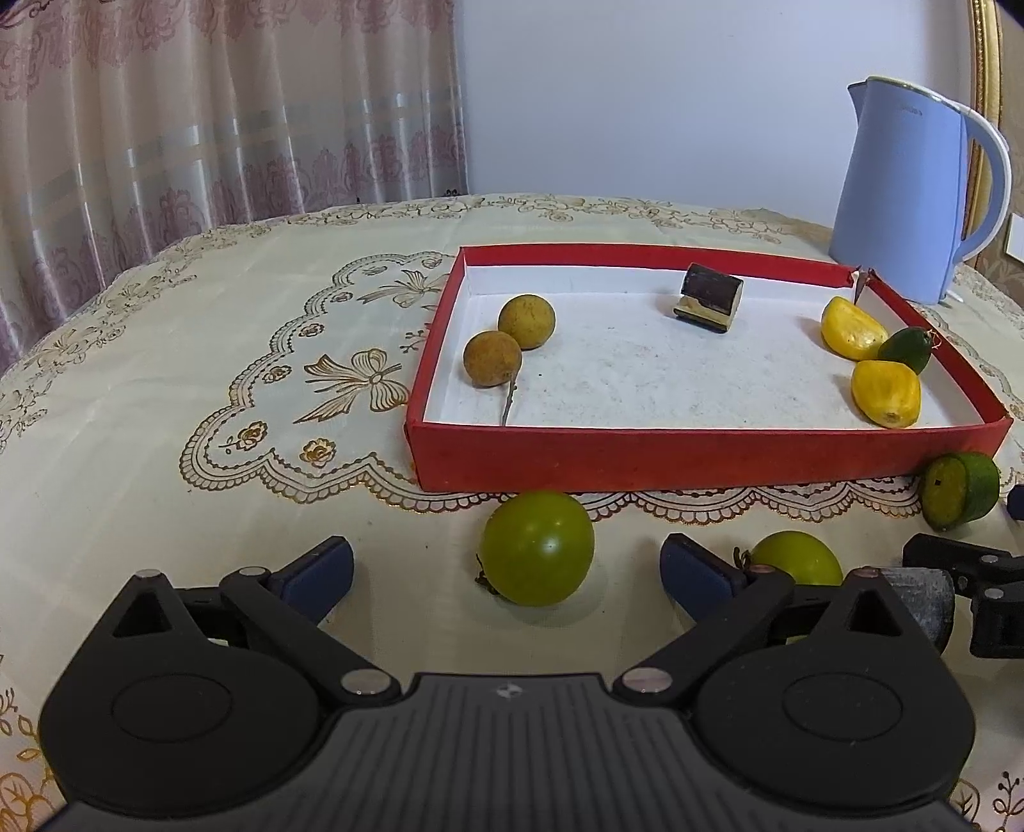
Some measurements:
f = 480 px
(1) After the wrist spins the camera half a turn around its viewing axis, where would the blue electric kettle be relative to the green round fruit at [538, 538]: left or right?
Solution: left
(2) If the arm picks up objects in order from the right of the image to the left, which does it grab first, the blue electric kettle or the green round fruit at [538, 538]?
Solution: the blue electric kettle
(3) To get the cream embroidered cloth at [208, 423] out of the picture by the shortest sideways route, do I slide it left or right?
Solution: left
